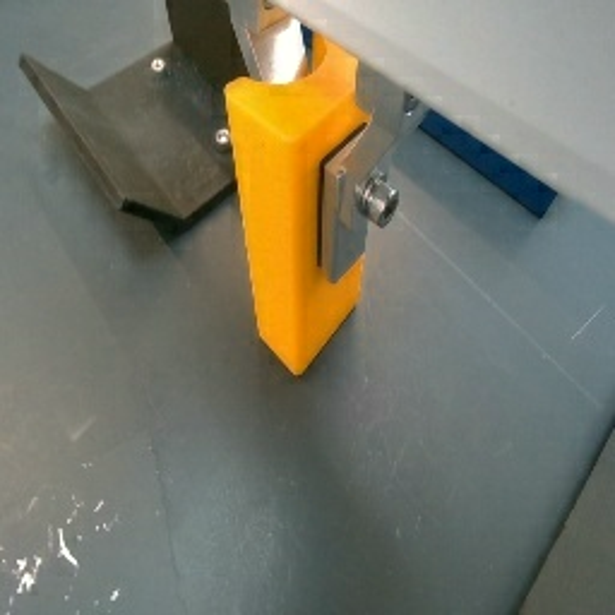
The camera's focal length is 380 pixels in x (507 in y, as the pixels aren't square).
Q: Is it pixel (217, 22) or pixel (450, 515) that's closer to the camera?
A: It's pixel (450, 515).
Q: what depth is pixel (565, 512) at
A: Pixel (565, 512) sits about 16 cm away.
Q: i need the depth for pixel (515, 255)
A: It's roughly 22 cm from the lens.
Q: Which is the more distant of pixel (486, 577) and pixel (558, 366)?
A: Pixel (558, 366), I'd say.
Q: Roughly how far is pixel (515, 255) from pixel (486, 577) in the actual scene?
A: 13 cm or so.
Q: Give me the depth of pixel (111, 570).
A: It's 15 cm away.
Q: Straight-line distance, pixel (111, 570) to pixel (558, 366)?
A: Close to 22 cm.
